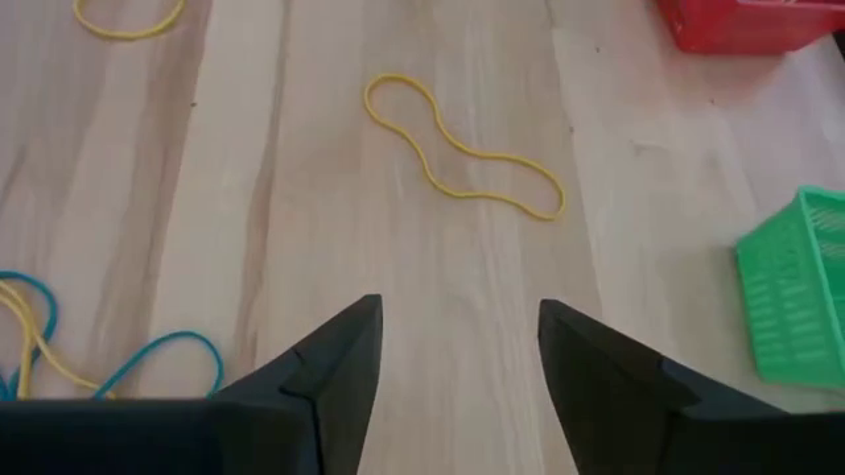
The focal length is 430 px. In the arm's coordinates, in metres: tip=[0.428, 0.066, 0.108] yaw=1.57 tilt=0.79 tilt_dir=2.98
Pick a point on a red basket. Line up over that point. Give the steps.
Red basket: at (722, 27)
Going straight down, the gripper lands at: (409, 368)
Gap right in the image ≈ 0.229 m
Gap up in the image ≈ 0.249 m
Image right, in the arm's axes = (cos(yaw), sin(yaw)) = (cos(1.57), sin(1.57)) = (0.001, 1.000)
Image up, in the arm's axes = (-sin(yaw), cos(yaw)) = (-1.000, 0.001)
Move = gap right · image right + gap up · image up = 0.229 · (0.001, 1.000) + 0.249 · (-1.000, 0.001) = (-0.249, 0.229) m
New position = tip + move = (0.428, 0.066) + (-0.249, 0.229) = (0.179, 0.295) m
Distance to move = √((-0.249)² + 0.229²) = 0.338 m
Lined up before moving (within 0.02 m)? 0.338 ≥ 0.02, so no
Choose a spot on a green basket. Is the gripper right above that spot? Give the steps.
Green basket: at (790, 255)
Going straight down, the gripper lands at: (409, 368)
Gap right in the image ≈ 0.209 m
Gap up in the image ≈ 0.061 m
Image right, in the arm's axes = (cos(yaw), sin(yaw)) = (cos(1.57), sin(1.57)) = (0.001, 1.000)
Image up, in the arm's axes = (-sin(yaw), cos(yaw)) = (-1.000, 0.001)
Move = gap right · image right + gap up · image up = 0.209 · (0.001, 1.000) + 0.061 · (-1.000, 0.001) = (-0.061, 0.209) m
New position = tip + move = (0.428, 0.066) + (-0.061, 0.209) = (0.367, 0.275) m
Distance to move = √((-0.061)² + 0.209²) = 0.218 m
Lined up (within 0.02 m)? 0.218 ≥ 0.02, so no
